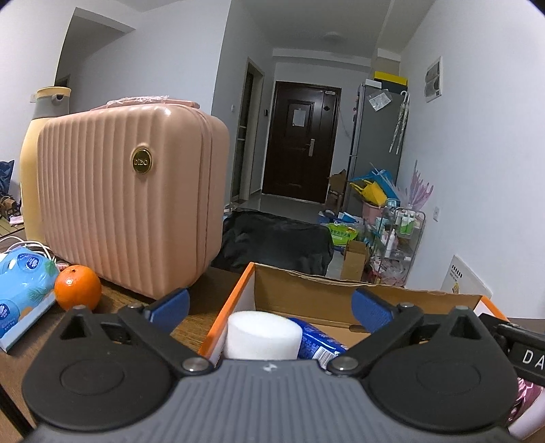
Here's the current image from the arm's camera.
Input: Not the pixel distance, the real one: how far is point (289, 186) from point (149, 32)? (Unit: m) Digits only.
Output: 3.51
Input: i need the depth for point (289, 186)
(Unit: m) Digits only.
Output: 4.68
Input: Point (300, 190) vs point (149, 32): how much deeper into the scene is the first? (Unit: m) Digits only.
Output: 2.50
